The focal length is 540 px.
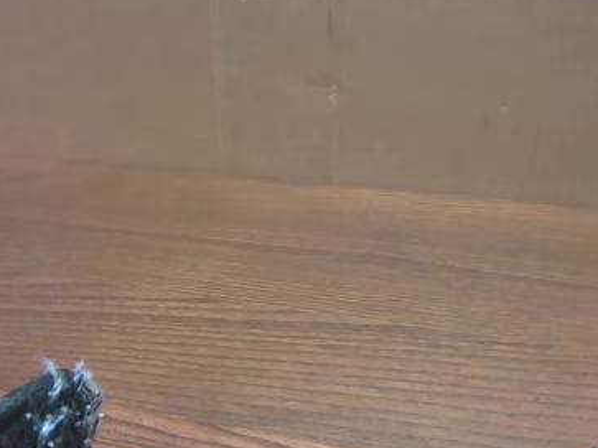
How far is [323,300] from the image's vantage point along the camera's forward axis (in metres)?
0.442

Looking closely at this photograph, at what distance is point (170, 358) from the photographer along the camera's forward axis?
0.392 metres

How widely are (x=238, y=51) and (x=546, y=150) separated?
37.0 centimetres

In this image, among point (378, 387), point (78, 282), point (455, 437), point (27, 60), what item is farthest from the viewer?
point (27, 60)

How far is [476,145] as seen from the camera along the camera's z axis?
1.924 feet

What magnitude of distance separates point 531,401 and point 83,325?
330 mm

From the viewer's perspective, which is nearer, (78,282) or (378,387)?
(378,387)

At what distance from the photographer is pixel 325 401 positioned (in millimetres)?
346

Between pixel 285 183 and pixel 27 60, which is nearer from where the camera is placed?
pixel 285 183

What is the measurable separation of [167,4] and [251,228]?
0.287 m

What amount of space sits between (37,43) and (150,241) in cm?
34.5

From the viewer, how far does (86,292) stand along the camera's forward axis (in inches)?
18.58

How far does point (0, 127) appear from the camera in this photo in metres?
0.780

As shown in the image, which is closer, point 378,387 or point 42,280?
point 378,387

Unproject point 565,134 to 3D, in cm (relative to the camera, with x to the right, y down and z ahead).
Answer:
(29.2, -9.8, 55.1)

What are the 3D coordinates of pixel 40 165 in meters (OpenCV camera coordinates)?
(-0.343, -0.079, 0.755)

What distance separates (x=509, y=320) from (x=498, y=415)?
101 mm

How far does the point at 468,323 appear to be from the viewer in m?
0.403

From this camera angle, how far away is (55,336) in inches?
16.62

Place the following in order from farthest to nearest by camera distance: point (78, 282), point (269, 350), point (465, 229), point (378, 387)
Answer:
point (465, 229) → point (78, 282) → point (269, 350) → point (378, 387)

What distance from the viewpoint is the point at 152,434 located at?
1.093 ft

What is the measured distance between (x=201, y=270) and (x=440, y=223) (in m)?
0.247

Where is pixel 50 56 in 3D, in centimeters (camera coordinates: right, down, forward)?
(-31.2, -21.3, 70.8)
